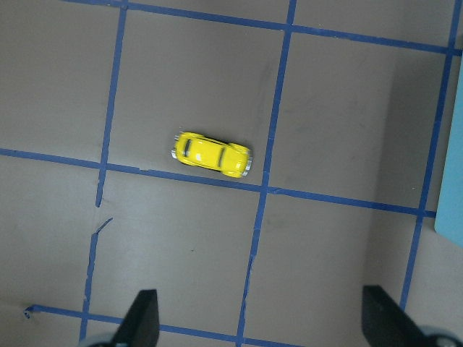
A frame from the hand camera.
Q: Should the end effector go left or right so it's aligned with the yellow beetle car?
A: left
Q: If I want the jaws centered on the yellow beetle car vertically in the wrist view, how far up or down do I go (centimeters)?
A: 6.2 centimeters up
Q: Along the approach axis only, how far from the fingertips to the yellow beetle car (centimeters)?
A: around 32.4 centimeters
